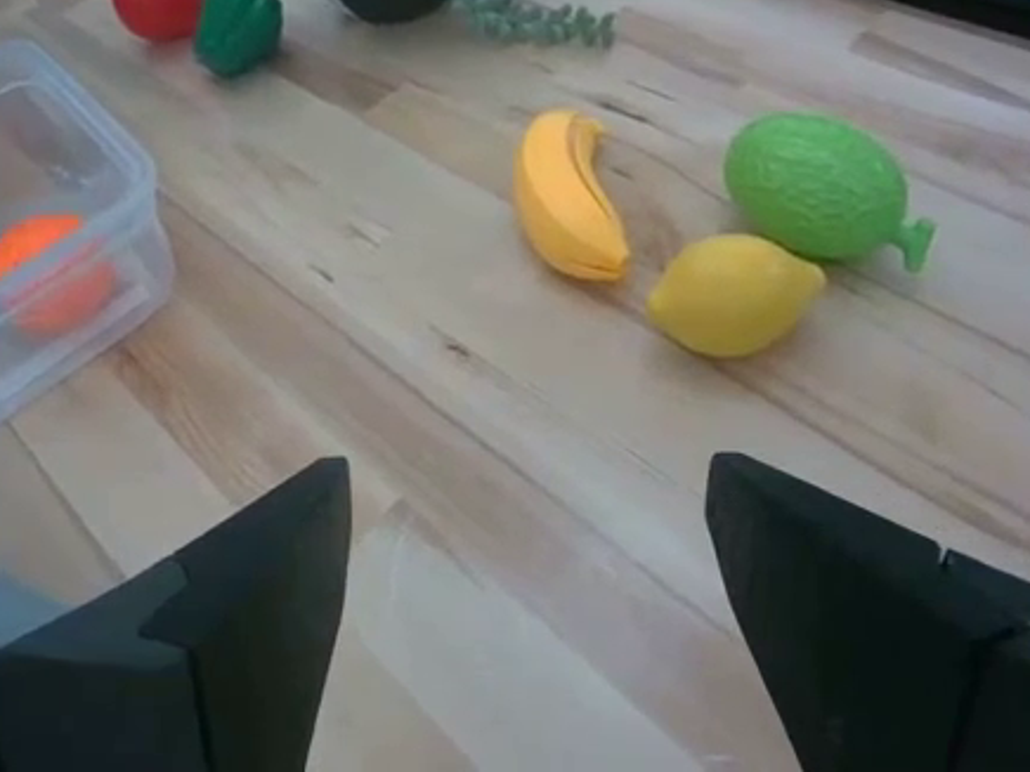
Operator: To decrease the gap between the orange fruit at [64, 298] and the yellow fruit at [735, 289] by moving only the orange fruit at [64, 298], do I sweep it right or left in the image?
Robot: right
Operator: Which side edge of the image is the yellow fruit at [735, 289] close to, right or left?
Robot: right
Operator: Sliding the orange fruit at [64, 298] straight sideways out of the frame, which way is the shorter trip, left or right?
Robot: left
